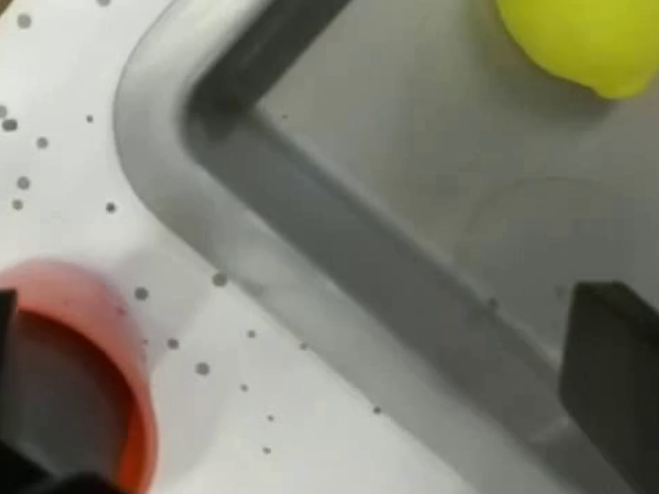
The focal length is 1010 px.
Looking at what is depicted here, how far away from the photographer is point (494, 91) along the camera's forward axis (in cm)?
28.1

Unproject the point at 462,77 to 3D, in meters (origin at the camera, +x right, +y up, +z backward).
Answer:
(0.034, 0.045, -0.280)

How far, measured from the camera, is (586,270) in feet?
0.971

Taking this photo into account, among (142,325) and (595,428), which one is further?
(142,325)

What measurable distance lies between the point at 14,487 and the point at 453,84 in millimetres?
207

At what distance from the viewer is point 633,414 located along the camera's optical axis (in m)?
0.154

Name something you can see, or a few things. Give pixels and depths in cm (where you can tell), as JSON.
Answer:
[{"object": "speckled white countertop", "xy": [59, 91], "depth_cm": 21.0}, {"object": "metal sink", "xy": [169, 139], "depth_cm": 21.1}, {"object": "grey cylinder", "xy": [73, 407]}]

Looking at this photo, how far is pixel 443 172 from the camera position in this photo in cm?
28.6

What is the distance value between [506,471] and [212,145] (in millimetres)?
97

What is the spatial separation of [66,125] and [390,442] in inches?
4.01

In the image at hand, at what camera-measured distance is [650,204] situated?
292 millimetres

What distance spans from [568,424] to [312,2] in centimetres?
12.8

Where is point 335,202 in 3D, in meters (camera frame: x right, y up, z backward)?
(0.001, 0.012, -0.277)

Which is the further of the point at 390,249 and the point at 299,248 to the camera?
the point at 390,249

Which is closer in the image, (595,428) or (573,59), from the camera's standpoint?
(595,428)

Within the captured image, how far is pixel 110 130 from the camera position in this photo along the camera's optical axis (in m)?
0.213

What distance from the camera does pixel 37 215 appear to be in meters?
0.218

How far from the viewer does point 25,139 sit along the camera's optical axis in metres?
0.212
